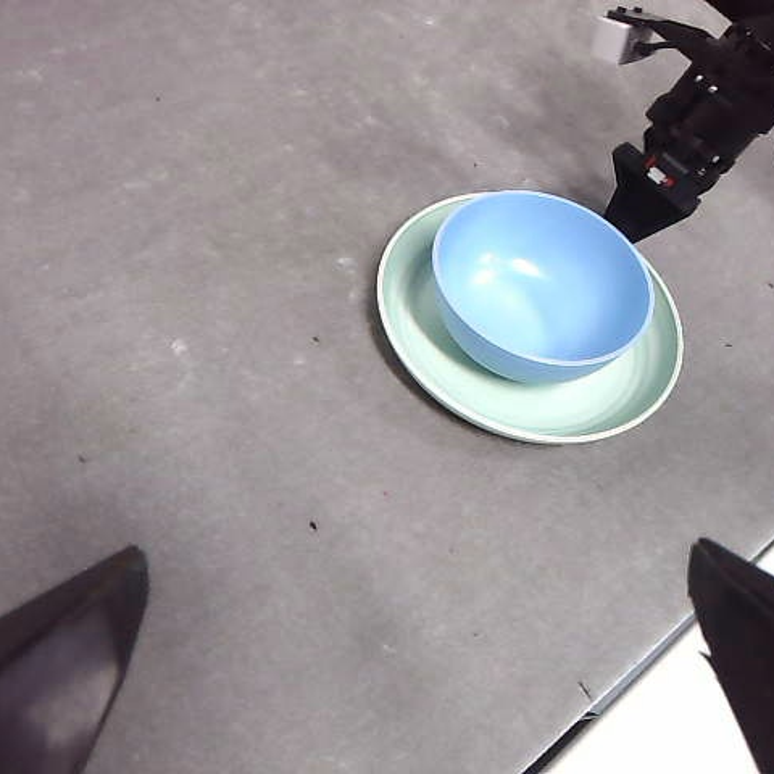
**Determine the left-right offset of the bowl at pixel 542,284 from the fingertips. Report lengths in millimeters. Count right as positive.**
81

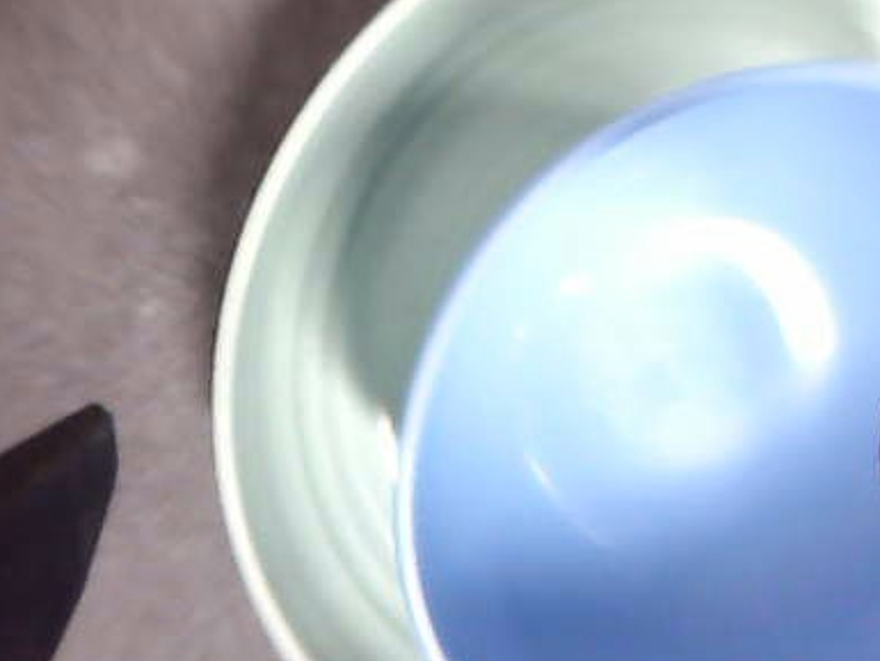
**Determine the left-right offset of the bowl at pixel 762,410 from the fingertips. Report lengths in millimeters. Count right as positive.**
57

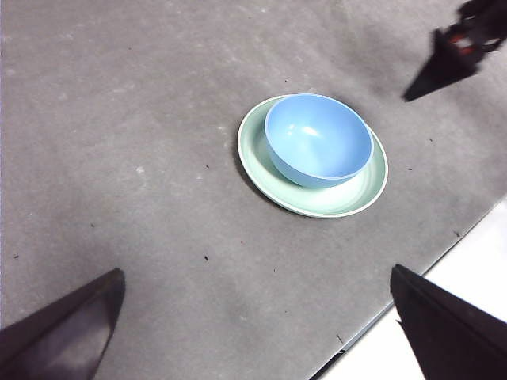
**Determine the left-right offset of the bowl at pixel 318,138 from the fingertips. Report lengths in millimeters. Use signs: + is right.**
80

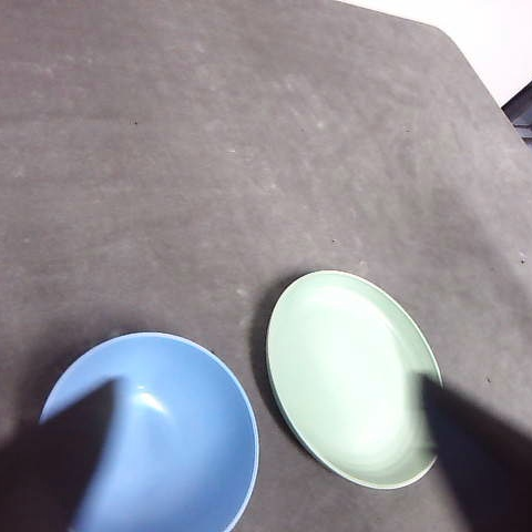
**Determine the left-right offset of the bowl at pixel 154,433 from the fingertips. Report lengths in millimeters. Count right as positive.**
-81

